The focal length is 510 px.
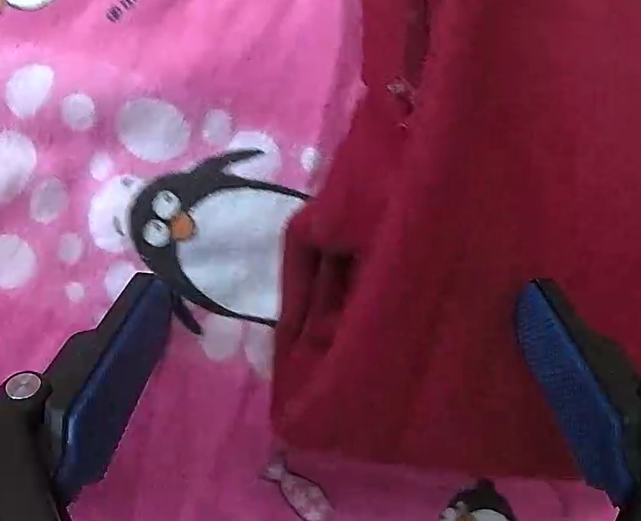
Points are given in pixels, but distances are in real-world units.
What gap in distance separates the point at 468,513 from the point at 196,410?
0.09 metres

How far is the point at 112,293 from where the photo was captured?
0.382 feet

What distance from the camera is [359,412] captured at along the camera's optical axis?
0.11m

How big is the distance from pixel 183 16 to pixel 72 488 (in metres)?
0.11

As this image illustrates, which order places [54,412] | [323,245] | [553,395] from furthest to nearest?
[323,245]
[553,395]
[54,412]

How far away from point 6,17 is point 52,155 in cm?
4.4

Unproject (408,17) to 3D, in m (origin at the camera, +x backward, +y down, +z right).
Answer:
(-0.118, -0.061, 0.022)

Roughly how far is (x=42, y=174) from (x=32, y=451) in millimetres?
74

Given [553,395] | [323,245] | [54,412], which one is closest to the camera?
[54,412]

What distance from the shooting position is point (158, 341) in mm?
110

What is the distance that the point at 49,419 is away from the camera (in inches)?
2.82

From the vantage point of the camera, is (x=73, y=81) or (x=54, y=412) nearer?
(x=54, y=412)

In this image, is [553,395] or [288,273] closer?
[553,395]

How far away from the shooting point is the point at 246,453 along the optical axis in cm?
12.1

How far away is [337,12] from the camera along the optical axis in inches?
5.15

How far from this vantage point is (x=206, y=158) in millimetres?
124

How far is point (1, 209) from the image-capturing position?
4.20 inches

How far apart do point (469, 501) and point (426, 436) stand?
2.17 inches

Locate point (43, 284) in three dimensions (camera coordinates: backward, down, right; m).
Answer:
(-0.108, 0.008, -0.064)

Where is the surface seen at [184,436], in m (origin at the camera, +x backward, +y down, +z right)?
(-0.115, 0.043, -0.032)

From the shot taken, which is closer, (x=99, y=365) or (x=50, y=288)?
(x=99, y=365)

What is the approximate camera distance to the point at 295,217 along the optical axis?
119mm

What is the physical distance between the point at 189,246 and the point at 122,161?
2.7 centimetres
